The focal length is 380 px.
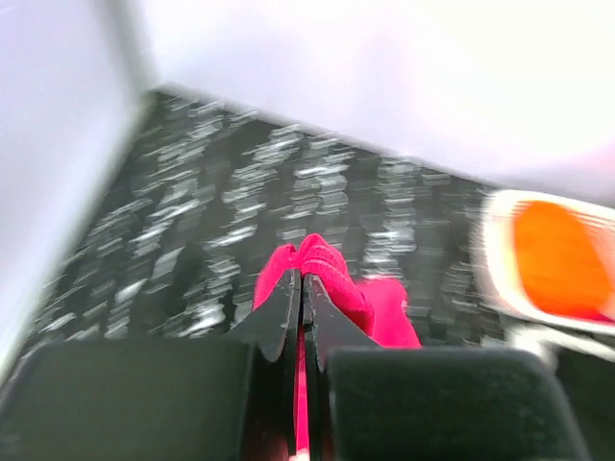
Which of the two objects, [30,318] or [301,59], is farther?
[301,59]

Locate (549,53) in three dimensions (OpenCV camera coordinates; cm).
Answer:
(33.5, -25.2, 51.6)

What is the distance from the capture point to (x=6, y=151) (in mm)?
454

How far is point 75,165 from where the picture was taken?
59.3 centimetres

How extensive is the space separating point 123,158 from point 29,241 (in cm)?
20.1

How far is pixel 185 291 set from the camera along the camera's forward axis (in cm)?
58.1

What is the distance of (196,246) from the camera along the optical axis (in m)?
0.614

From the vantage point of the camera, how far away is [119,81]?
65.3cm

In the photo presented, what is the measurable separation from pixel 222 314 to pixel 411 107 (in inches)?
18.62

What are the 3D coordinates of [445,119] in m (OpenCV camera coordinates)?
(0.242, -0.203, 0.662)

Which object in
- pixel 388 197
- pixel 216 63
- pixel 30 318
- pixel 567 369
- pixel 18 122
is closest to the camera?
pixel 18 122

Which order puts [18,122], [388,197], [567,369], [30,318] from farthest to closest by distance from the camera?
[388,197] → [567,369] → [30,318] → [18,122]

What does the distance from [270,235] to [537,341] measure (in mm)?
499

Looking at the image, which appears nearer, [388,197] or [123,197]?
[123,197]

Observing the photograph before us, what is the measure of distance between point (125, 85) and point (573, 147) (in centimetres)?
81.1

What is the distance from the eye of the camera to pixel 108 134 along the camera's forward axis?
2.150 feet

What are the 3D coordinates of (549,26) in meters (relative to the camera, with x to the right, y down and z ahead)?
(0.315, -0.272, 0.486)

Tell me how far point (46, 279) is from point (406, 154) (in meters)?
0.670

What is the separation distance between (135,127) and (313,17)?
14.80 inches

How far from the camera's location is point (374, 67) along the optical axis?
1.954ft

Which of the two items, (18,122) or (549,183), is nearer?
(18,122)

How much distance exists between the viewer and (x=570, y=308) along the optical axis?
2.162ft

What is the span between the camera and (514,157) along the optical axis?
2.339 ft
